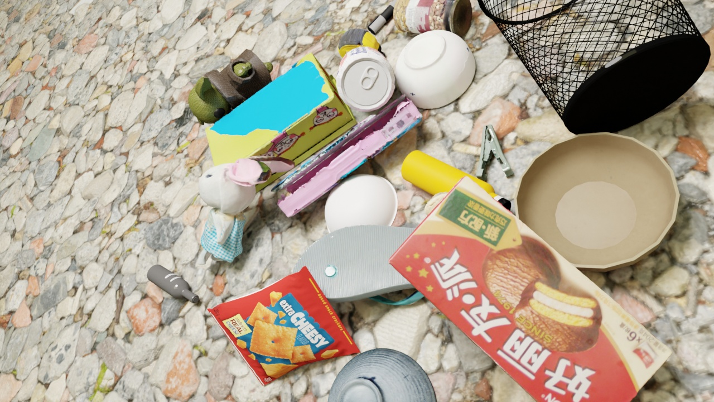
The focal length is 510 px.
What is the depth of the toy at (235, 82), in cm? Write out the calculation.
Edges: (195, 117), (269, 62)
Actual span ≈ 15.4 cm
Span in pixels = √((269 − 195)² + (117 − 62)²) = 92 px
Distance = focal length × actual span / span in pixels = 510 × 15.4 / 92 = 85.4 cm
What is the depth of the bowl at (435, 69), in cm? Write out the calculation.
Edges: (394, 68), (476, 68)
Actual span ≈ 11.5 cm
Span in pixels = 476 − 394 = 82 px
Distance = focal length × actual span / span in pixels = 510 × 11.5 / 82 = 71.5 cm
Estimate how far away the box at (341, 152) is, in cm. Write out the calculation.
Edges: (278, 205), (413, 103)
Actual span ≈ 23.6 cm
Span in pixels = √((413 − 278)² + (205 − 103)²) = 169 px
Distance = focal length × actual span / span in pixels = 510 × 23.6 / 169 = 71.2 cm
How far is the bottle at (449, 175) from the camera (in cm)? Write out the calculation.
Edges: (403, 159), (509, 209)
Actual span ≈ 14.4 cm
Span in pixels = √((509 − 403)² + (209 − 159)²) = 117 px
Distance = focal length × actual span / span in pixels = 510 × 14.4 / 117 = 62.8 cm
